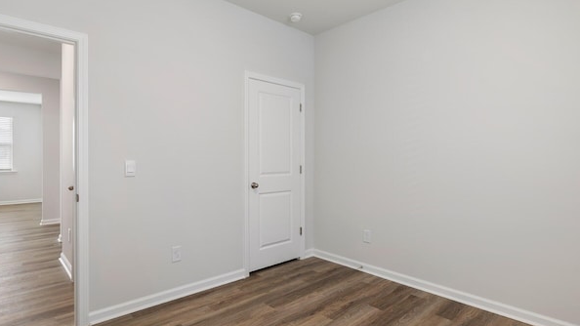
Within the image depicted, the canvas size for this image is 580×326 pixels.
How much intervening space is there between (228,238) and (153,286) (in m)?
0.80

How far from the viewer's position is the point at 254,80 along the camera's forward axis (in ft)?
11.1

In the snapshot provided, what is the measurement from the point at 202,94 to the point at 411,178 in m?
2.16

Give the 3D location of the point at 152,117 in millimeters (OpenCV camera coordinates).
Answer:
(-1152, -382, 2631)

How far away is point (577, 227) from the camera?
2260 mm

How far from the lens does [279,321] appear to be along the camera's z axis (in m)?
2.41

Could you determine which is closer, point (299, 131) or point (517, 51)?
point (517, 51)

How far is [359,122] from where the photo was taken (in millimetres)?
3542

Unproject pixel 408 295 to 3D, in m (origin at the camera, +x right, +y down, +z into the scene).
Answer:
(1.06, 1.19, 2.89)

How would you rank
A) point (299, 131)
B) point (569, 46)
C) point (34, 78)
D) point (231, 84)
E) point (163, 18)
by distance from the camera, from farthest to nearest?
point (34, 78)
point (299, 131)
point (231, 84)
point (163, 18)
point (569, 46)

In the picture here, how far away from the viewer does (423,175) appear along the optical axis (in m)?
3.03

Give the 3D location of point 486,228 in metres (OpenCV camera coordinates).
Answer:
(1.62, 0.54, 2.65)

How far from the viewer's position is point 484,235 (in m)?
2.66

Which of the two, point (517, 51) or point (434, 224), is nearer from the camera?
point (517, 51)

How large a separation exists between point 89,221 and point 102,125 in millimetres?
720

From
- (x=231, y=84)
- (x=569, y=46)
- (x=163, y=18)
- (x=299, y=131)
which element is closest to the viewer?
(x=569, y=46)

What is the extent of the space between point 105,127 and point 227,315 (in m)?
1.73

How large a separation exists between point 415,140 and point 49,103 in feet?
20.9

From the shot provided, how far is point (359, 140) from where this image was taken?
3544 mm

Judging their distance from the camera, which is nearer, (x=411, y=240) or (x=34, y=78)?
(x=411, y=240)

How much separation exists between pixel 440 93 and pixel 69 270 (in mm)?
4177

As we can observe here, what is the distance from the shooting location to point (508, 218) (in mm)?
2542

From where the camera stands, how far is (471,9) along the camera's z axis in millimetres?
2694
